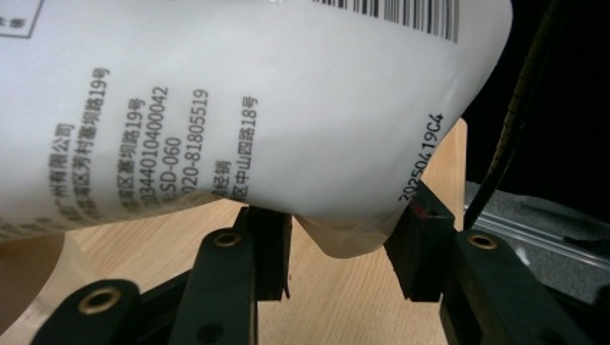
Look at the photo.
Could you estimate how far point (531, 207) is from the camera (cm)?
125

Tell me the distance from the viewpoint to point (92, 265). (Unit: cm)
17

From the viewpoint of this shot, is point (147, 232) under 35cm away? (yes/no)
Yes.

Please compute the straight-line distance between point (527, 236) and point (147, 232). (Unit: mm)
1313

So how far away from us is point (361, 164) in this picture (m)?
0.06

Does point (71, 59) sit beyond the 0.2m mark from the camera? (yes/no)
No.

